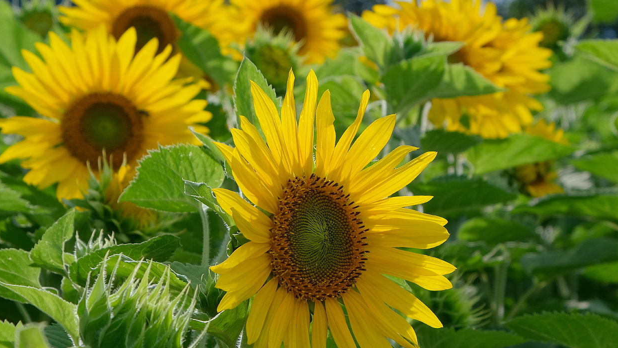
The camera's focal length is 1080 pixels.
**Question:** Please report the distance between the lens and the yellow sunflower petal at (320, 345).
**Answer:** 55.8 centimeters

**Question:** How wide should I open the fingers to get around the sunflower center disc at (316, 239)?
**Answer:** 6.7 centimeters

**Question:** depth of the sunflower at (325, 238)
**Answer:** 59.0 centimeters

**Question:** What's the distance to the sunflower center disc at (316, 239) from the camera position?
**Answer:** 58.6 centimeters

**Question:** If you stretched a string from the sunflower at (325, 238) straight to the yellow sunflower petal at (320, 345), how long would it be?
**Answer:** 6.4 centimeters

